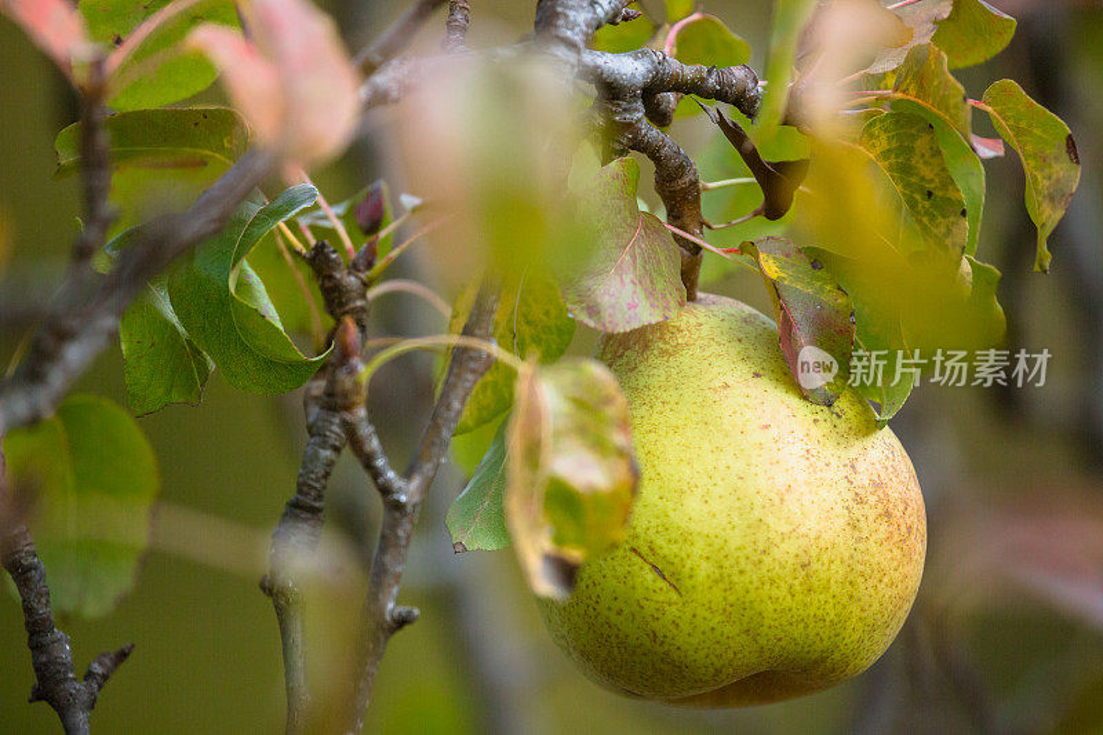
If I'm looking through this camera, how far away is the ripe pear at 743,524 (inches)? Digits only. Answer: 14.4
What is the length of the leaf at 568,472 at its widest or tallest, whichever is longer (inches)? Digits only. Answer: 1.7
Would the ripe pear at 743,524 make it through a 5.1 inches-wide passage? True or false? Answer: True
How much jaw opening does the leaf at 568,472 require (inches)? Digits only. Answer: 0.9
